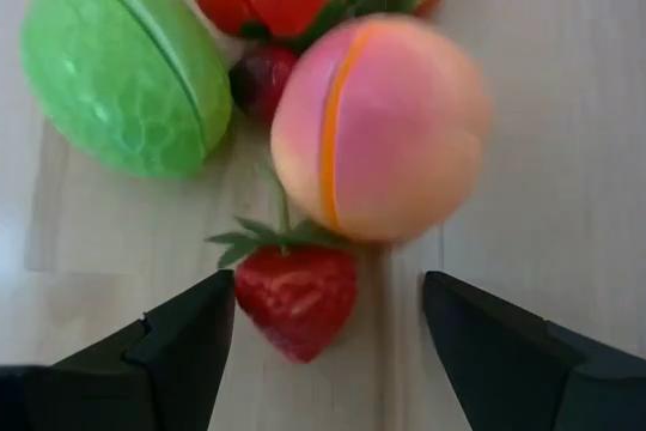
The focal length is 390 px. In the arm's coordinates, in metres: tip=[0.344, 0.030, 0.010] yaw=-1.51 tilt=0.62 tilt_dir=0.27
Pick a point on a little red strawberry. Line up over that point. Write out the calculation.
Little red strawberry: at (294, 297)
Where the gripper would land: (331, 287)
Error right in the picture ≈ -0.008 m
Error up in the picture ≈ -0.004 m
Picture right, in the arm's axes = (cos(yaw), sin(yaw)) = (cos(-1.51), sin(-1.51)) = (0.061, -0.998)
Picture up, in the arm's axes = (-sin(yaw), cos(yaw)) = (0.998, 0.061)
Move = error right · picture right + error up · picture up = -0.008 · (0.061, -0.998) + (-0.004) · (0.998, 0.061) = (-0.004, 0.008) m
New position = tip + move = (0.344, 0.030) + (-0.004, 0.008) = (0.340, 0.038) m
Distance to move = √((-0.004)² + 0.008²) = 0.009 m
Lined up before the move (within 0.02 m)? 0.009 < 0.02, so yes
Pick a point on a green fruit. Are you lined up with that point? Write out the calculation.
Green fruit: at (127, 82)
Where the gripper would land: (331, 287)
Error right in the picture ≈ -0.045 m
Error up in the picture ≈ 0.046 m
Picture right, in the arm's axes = (cos(yaw), sin(yaw)) = (cos(-1.51), sin(-1.51)) = (0.061, -0.998)
Picture up, in the arm's axes = (-sin(yaw), cos(yaw)) = (0.998, 0.061)
Move = error right · picture right + error up · picture up = -0.045 · (0.061, -0.998) + 0.046 · (0.998, 0.061) = (0.043, 0.048) m
New position = tip + move = (0.344, 0.030) + (0.043, 0.048) = (0.387, 0.078) m
Distance to move = √(0.043² + 0.048²) = 0.064 m
Lined up (within 0.02 m)? 0.064 ≥ 0.02, so no
